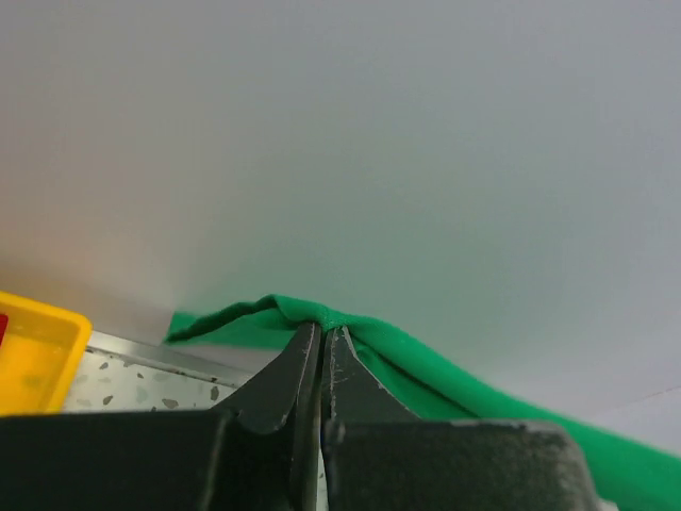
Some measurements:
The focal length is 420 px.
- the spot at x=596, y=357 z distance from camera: 65.9 centimeters
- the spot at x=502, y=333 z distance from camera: 57.7 centimeters
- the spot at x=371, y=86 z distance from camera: 29.1 centimeters
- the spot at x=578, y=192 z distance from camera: 37.7 centimeters
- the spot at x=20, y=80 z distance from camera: 27.4 centimeters
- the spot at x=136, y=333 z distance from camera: 52.2 centimeters
